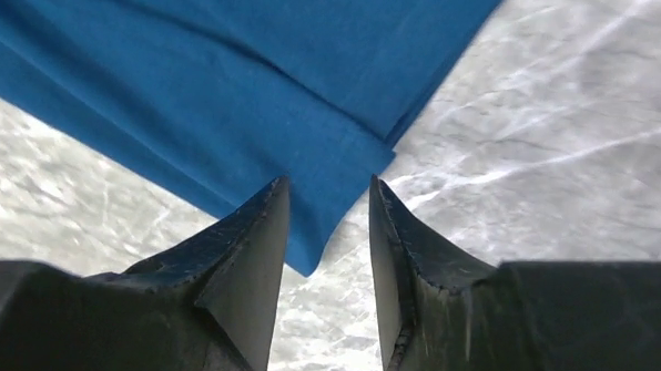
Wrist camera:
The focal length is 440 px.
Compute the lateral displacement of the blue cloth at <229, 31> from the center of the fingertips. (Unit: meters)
My estimate is 0.048m left.
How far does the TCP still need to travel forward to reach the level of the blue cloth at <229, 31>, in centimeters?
Roughly 8.3cm ahead of the tips.
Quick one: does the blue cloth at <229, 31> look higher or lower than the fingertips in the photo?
In the photo, the blue cloth at <229, 31> appears higher than the fingertips.
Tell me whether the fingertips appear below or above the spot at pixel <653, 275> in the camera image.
In the camera image, the fingertips are above the spot at pixel <653, 275>.
